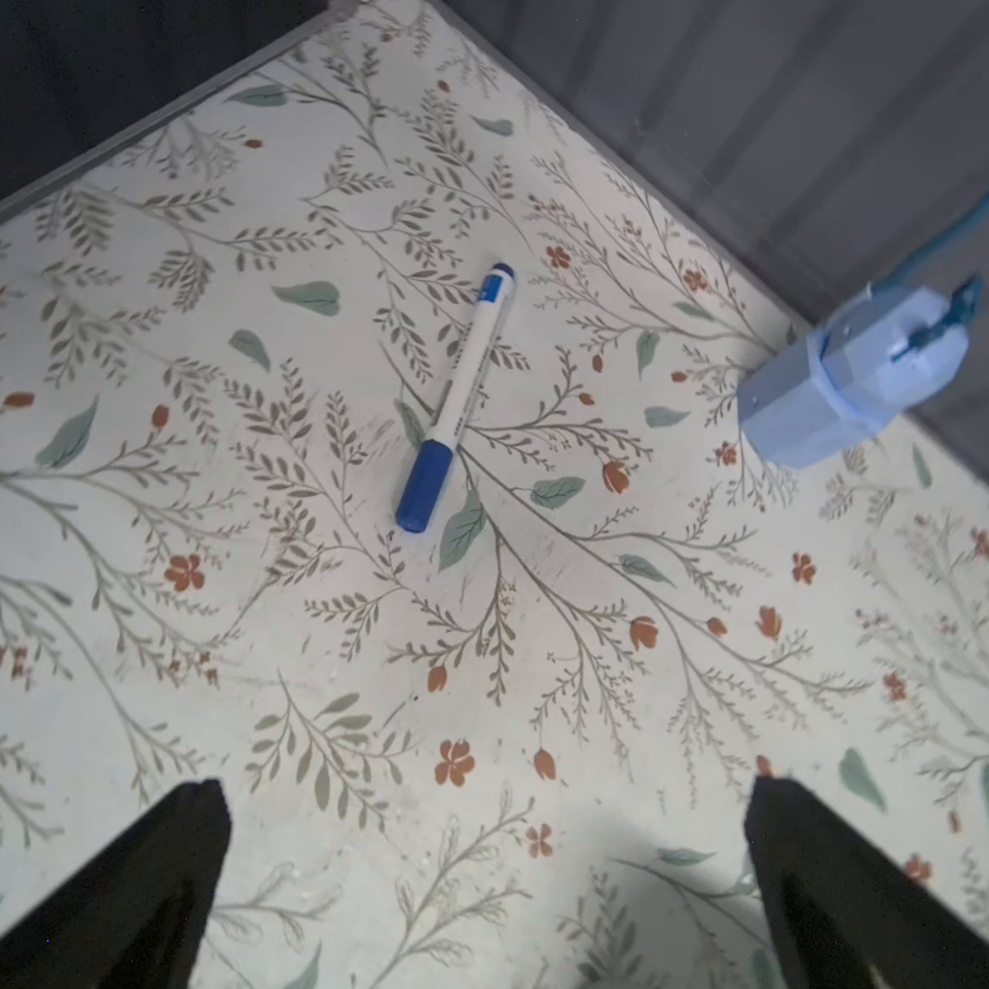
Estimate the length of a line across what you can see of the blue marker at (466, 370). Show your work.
Real span: about 14.1 cm
Opposite edges: (407, 530), (506, 266)
Span in pixels = sqrt((506 - 407)^2 + (530 - 266)^2) = 282 px
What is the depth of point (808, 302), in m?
0.374
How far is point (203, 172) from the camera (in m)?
0.273
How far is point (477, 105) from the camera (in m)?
0.342
